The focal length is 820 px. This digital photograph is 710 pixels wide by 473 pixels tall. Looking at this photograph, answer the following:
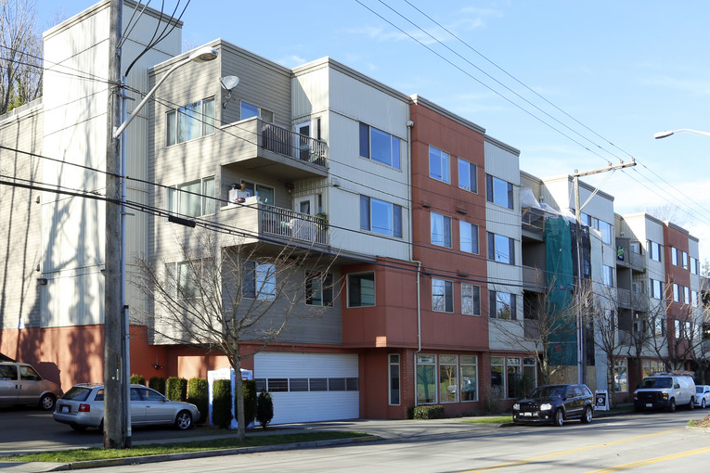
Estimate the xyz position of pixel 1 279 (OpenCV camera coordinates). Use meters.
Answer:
(-15.17, 1.85, 34.81)

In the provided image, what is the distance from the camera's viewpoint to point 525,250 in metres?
47.6

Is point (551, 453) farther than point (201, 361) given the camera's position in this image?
No

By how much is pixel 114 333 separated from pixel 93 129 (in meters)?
14.2

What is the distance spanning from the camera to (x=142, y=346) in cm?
2951

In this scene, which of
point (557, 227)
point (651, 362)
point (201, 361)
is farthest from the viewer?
point (651, 362)

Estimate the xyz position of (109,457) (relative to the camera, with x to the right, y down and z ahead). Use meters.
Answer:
(-5.33, 4.80, 17.62)

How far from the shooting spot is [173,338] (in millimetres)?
27142

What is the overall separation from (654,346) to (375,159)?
89.8ft

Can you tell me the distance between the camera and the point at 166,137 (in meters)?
30.8

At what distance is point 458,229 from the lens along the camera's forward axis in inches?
1473

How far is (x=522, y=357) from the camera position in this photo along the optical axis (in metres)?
42.7

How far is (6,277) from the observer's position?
34.6 meters

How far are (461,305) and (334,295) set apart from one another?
24.1 feet

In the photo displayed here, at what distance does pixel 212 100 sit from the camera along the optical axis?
29.0 metres

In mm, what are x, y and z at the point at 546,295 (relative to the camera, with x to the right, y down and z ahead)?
(9904, 3053, 42555)

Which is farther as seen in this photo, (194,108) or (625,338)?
(625,338)

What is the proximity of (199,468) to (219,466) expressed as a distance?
0.51 metres

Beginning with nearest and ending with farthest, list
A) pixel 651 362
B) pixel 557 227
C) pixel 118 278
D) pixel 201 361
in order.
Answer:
pixel 118 278, pixel 201 361, pixel 557 227, pixel 651 362

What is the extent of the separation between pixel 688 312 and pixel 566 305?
23377 millimetres

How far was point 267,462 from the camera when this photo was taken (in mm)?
18179

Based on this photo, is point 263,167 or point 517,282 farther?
point 517,282

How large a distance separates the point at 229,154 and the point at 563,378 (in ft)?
88.0
